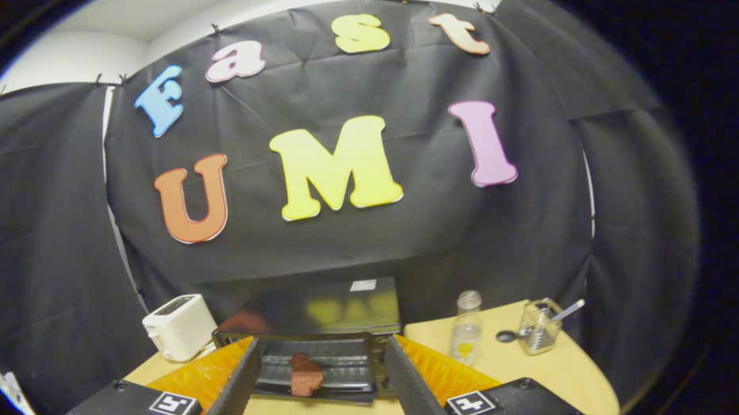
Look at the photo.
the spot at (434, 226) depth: 72.9 centimeters
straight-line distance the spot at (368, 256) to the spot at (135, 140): 105.6 centimeters
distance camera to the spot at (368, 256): 72.8 centimeters
